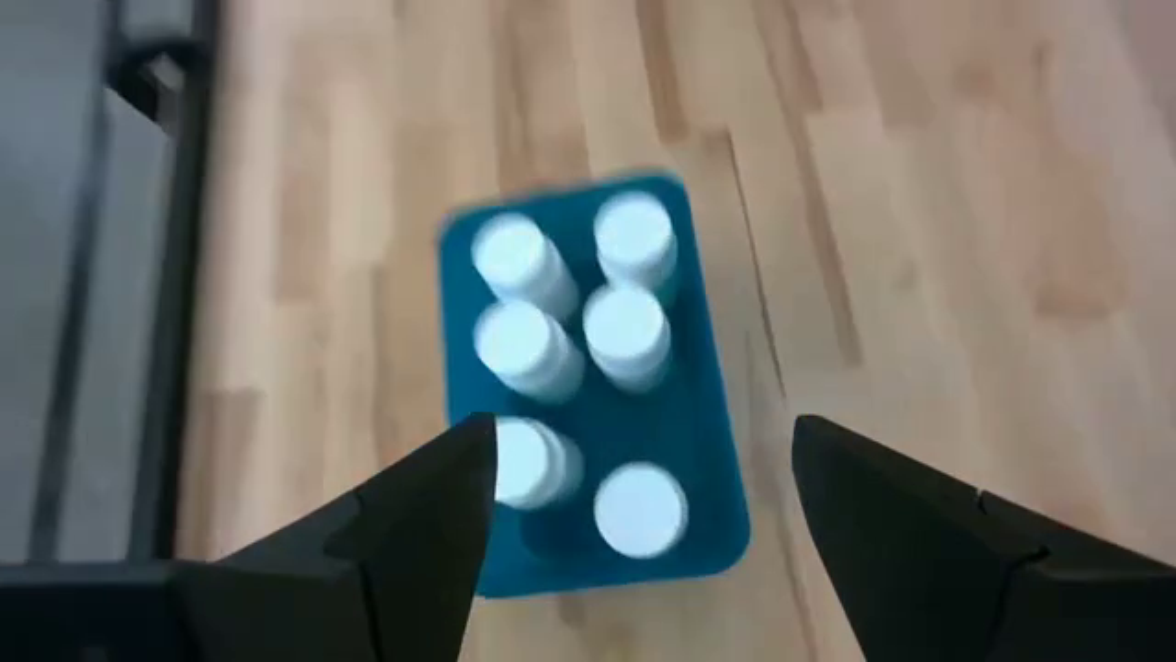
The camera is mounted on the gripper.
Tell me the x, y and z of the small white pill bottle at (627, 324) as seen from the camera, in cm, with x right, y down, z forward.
[1.5, -0.5, 26.4]
